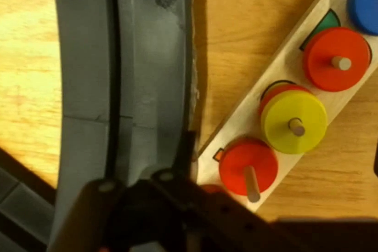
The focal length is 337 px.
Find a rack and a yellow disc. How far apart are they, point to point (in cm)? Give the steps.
Rack: pixel (286, 65), depth ≈ 19.8 cm
Yellow disc: pixel (283, 134), depth ≈ 18.4 cm
Offset in the image plane ≈ 3.9 cm
Depth offset = 19.8 − 18.4 = 1.4 cm
Straight-line distance = √(offset in the image plane² + depth offset²) = √(3.9² + 1.4²) = 4.1 cm
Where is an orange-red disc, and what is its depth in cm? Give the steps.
Position in the image: (320, 65)
Edges: (323, 90), (349, 29)
Size in the image = √((349 − 323)² + (90 − 29)²) = 66 px
True size ≈ 3.5 cm
Distance = focal length × true size ÷ size in the image = 337 × 3.5 ÷ 66 = 17.9 cm
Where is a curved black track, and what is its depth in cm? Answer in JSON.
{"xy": [155, 46], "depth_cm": 16.6}
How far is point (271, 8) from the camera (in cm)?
20.3
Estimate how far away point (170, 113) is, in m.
0.172
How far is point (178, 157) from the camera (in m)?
0.129
